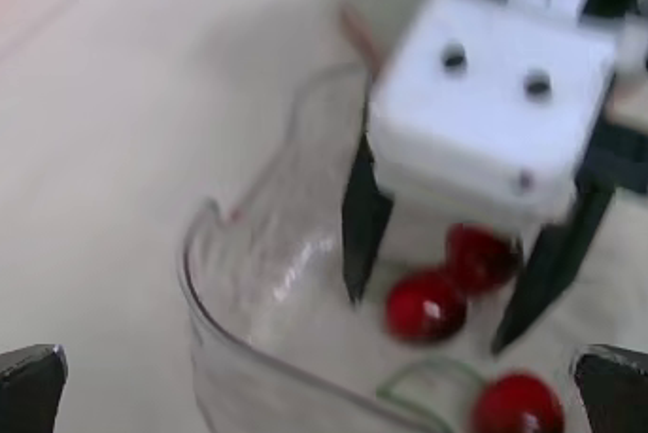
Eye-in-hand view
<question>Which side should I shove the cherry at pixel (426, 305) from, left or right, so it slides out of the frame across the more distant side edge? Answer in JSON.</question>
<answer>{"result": "right"}</answer>
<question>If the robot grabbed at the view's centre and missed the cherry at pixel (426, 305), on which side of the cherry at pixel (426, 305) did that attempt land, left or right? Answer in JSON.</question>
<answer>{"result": "left"}</answer>
